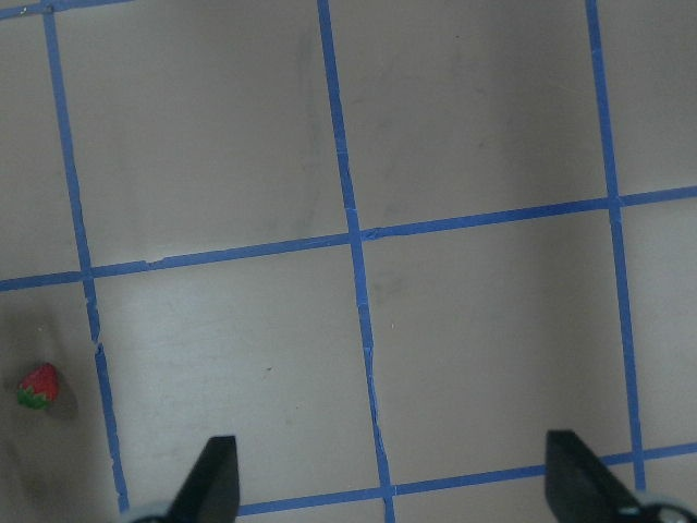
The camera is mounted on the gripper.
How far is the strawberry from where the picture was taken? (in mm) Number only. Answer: 432
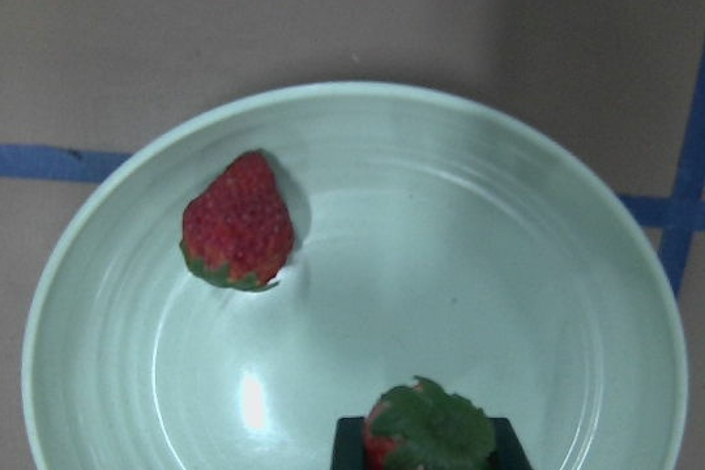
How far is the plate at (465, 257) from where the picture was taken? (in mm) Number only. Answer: 186
